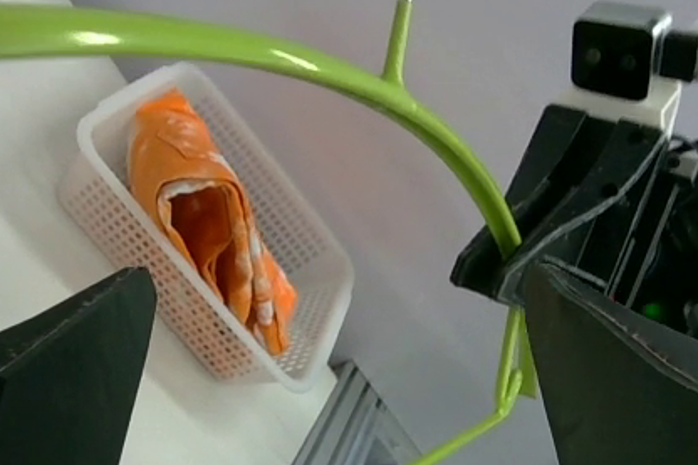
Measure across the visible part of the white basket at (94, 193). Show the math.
Real span ~ 35.4 cm
Edges: (102, 102), (325, 364)
Apparent span = sqrt((325 - 102)**2 + (364 - 102)**2) = 344 px
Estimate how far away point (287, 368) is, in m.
0.69
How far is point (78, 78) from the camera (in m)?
0.78
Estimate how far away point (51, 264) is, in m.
0.62
